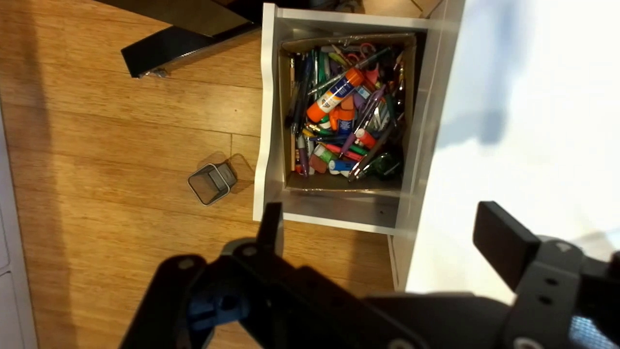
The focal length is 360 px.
The distance from the camera to the cardboard box at (348, 187) is 61.1 centimetres.
The spot at (28, 165) is at a depth of 120.9 centimetres.
Seen from the camera, the spot at (66, 208) lies at a depth of 123.0 centimetres.
Between the spot at (25, 227) and the shorter orange-and-blue stick at (345, 122), the one that lies farther from the camera is the spot at (25, 227).
From the lens, the spot at (574, 75) is about 24.0 centimetres away.
From where the picture was taken, the spot at (516, 335) is about 7.2 centimetres away.
The spot at (125, 37) sits 105.4 centimetres from the camera.
From the lens, the spot at (112, 329) is about 133.5 centimetres away.
